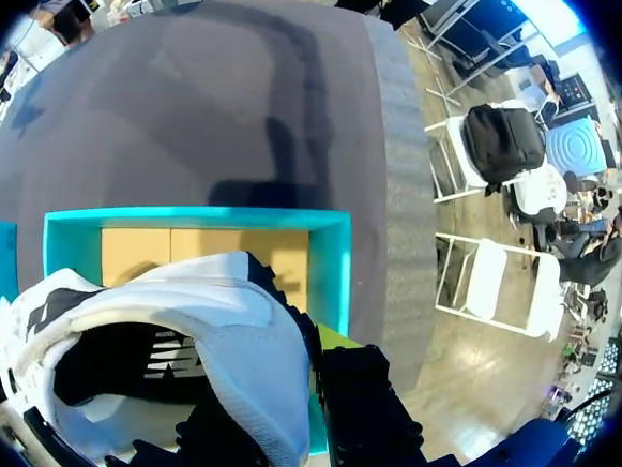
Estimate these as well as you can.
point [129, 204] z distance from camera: 0.277 m.
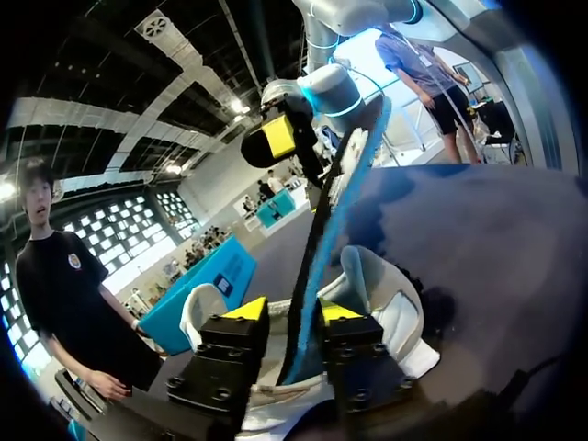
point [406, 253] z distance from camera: 0.246 m.
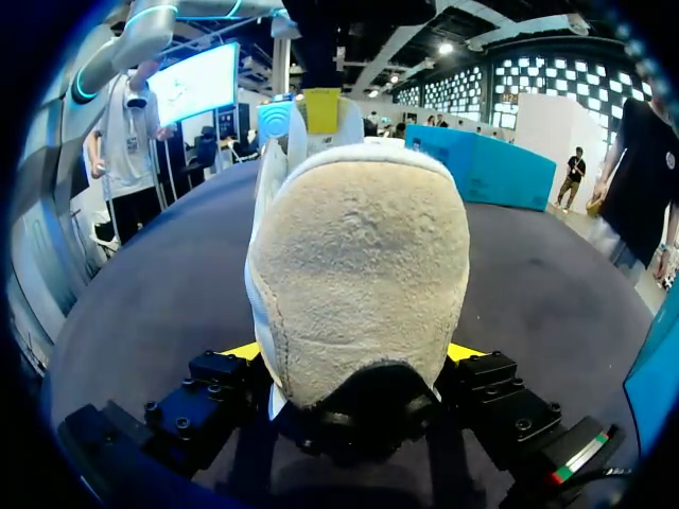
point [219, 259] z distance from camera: 0.213 m.
